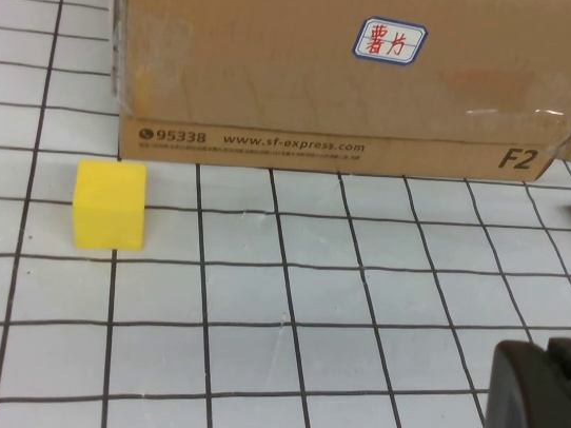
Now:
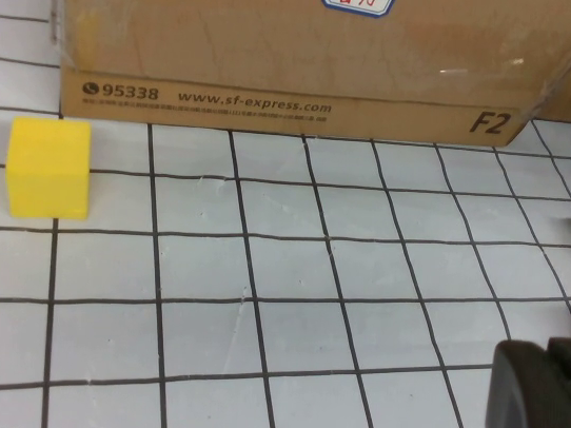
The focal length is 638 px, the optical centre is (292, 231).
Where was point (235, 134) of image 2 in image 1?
[275, 172]
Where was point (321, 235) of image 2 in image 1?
[356, 265]
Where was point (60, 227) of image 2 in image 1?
[118, 257]
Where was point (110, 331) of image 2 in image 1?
[161, 351]
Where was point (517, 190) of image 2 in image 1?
[547, 222]
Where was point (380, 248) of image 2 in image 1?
[412, 277]
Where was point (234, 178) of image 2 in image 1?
[274, 212]
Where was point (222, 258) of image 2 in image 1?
[263, 286]
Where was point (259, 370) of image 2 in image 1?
[297, 389]
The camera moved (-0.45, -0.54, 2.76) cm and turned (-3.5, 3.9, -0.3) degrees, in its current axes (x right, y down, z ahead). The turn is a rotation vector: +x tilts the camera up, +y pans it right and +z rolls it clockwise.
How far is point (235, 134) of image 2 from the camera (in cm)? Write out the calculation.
Match in image 1: (275, 172)
Lens distortion: small
Without the rotation = (275, 172) rotated by (3.5, -3.9, 0.3) degrees = (232, 132)
Disparity in x = 232 - 235 = -3 px, too small to triangulate
Depth ~ 39.9 cm
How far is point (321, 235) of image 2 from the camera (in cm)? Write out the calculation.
Match in image 1: (356, 265)
Lens distortion: small
Without the rotation = (356, 265) rotated by (3.5, -3.9, 0.3) degrees = (312, 226)
Disparity in x = 312 - 321 = -9 px, too small to triangulate
Depth ~ 37.1 cm
